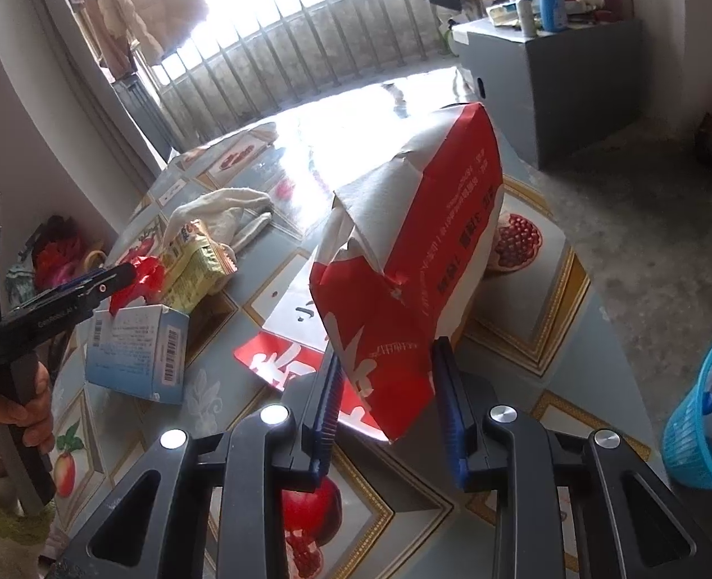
Which one is closer to the lens, the spot at (294, 61) or the spot at (527, 115), in this image? Reply in plain English. The spot at (527, 115) is in front.
Which one is closer to the lens, the spot at (292, 429) or the spot at (164, 143), in this image? Reply in plain English. The spot at (292, 429) is in front.
Which one is closer to the lens, the spot at (253, 153) or the spot at (399, 500), in this image? Reply in plain English. The spot at (399, 500) is in front.
Any idea how far the spot at (164, 143) is from the spot at (399, 500)? Reply in plain English. roughly 1.81 m
How far is the spot at (517, 386) from me, looking through this camera? Reply in plain English. 0.15 m from the camera.
Taking depth into account, what's the distance between the spot at (253, 153) and the spot at (294, 61)? Reply in plain English. My estimate is 1.85 m.
how far between the spot at (292, 429) and the spot at (517, 386)
Reply in plain English. They're about 0.12 m apart.
